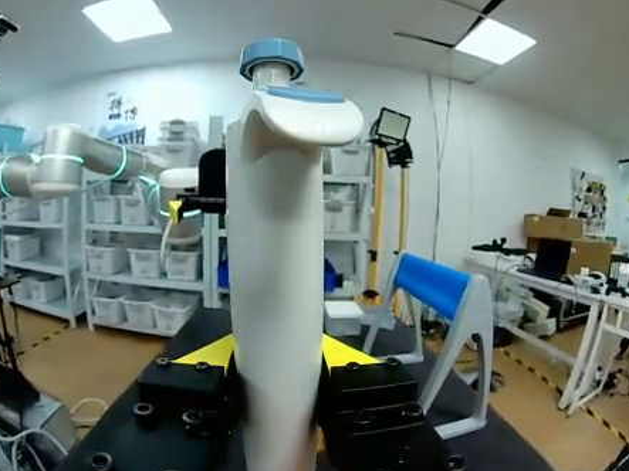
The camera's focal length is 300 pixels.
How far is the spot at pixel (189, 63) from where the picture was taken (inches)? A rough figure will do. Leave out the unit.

96

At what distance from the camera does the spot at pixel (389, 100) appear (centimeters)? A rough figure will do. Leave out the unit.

267

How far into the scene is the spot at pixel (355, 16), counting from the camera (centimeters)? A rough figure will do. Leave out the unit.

186

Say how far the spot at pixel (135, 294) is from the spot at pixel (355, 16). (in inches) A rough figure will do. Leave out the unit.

116

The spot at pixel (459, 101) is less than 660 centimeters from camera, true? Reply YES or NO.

YES

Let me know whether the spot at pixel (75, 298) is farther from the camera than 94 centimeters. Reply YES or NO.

YES

